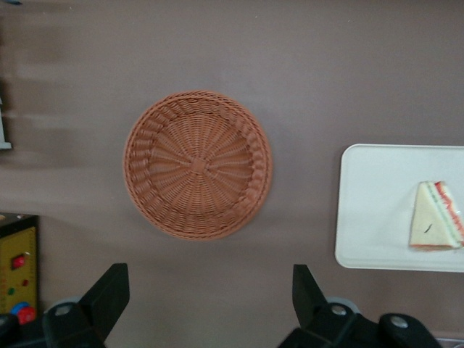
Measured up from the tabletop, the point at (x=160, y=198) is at 16mm.
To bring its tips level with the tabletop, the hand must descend 442mm.
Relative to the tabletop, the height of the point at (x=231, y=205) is 21mm.
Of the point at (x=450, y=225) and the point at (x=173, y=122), the point at (x=450, y=225) is higher.
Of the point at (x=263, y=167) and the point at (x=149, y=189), the point at (x=149, y=189) is lower.
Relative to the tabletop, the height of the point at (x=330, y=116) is 0mm.
